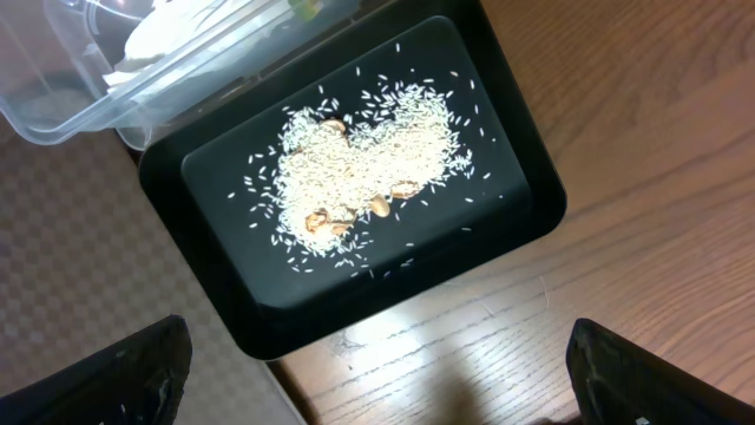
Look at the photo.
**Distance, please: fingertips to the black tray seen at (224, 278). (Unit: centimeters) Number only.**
25.7

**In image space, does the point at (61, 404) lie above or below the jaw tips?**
below

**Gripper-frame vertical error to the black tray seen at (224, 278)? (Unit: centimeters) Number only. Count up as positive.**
-11.2

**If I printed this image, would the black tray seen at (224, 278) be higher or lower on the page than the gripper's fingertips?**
higher

